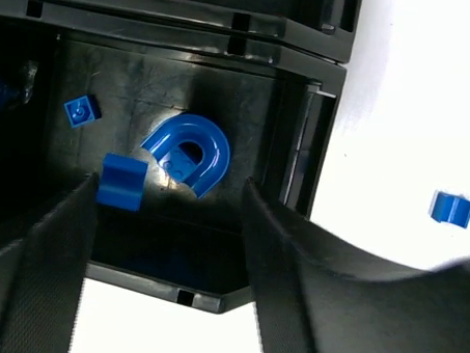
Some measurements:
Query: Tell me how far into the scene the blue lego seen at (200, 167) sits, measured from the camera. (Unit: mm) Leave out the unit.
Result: 238
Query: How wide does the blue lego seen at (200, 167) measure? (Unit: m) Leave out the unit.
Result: 0.047
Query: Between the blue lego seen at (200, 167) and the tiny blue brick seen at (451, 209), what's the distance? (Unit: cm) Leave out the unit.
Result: 14.6
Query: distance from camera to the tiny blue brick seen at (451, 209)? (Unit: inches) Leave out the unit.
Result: 9.1
